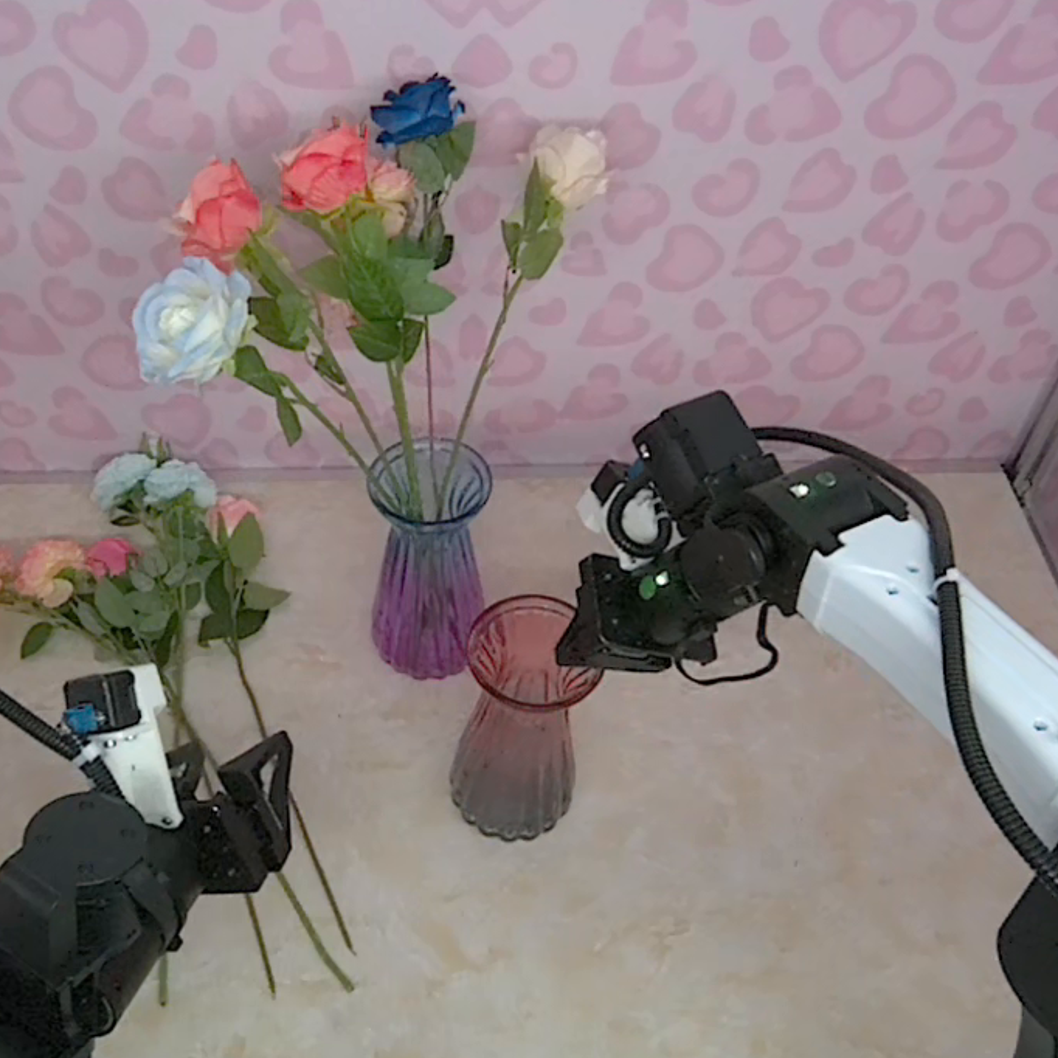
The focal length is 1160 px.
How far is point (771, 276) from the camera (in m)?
1.089
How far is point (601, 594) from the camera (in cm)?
75.5
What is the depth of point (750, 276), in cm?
108.7
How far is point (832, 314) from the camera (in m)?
1.123
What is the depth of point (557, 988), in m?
0.886
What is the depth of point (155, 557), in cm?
114.3
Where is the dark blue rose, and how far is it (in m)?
(424, 118), 0.870 m
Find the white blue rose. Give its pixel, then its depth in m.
(188, 323), 0.704 m
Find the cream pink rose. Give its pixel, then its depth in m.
(568, 165), 0.868 m
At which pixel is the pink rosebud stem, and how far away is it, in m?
(239, 605), 1.106 m
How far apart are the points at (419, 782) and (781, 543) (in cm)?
47.8
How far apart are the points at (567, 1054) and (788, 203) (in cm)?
73.9
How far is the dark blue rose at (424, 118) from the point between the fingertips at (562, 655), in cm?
41.4
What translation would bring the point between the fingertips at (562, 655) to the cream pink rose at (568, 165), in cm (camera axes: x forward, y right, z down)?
1.7, 0.7, -36.5
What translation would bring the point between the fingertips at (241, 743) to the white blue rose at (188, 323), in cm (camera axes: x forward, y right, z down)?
-3.9, -2.6, -26.1
